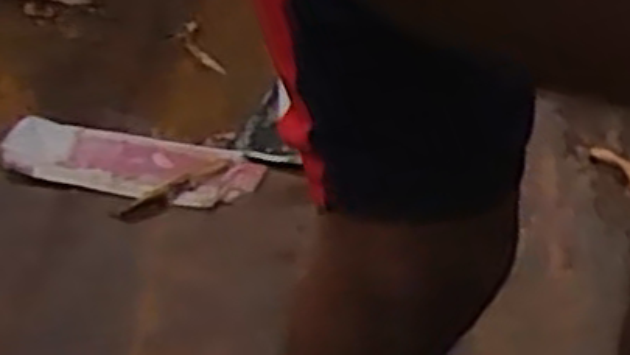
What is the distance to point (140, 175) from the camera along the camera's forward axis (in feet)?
4.147

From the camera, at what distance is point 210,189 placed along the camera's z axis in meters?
1.263

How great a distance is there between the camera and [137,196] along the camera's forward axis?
124.1 cm

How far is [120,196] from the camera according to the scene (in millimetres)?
1242

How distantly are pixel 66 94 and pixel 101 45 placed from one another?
0.402 feet

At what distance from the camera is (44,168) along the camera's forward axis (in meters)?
1.264

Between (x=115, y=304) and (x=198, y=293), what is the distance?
16.7cm

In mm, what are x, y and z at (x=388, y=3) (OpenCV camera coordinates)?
(26, -61, 390)

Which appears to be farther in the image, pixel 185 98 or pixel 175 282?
pixel 185 98

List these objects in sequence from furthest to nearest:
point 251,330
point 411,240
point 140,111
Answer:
1. point 140,111
2. point 251,330
3. point 411,240

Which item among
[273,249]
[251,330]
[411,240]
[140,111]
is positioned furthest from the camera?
[140,111]

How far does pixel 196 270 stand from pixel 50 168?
0.780 feet

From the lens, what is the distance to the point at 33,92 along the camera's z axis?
1.366 m

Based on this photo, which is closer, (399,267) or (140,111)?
(399,267)

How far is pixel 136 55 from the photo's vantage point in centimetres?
144.7

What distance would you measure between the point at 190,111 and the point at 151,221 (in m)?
0.192

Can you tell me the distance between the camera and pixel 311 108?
485 mm

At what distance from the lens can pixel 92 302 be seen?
4.037 feet

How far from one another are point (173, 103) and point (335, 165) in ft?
2.978

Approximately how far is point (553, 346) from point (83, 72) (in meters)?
0.685

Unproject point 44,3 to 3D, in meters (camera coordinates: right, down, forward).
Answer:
(-0.374, -0.240, 1.526)

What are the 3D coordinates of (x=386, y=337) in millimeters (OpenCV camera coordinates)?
(34, 76, 521)

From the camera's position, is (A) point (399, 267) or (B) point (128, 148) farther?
(B) point (128, 148)
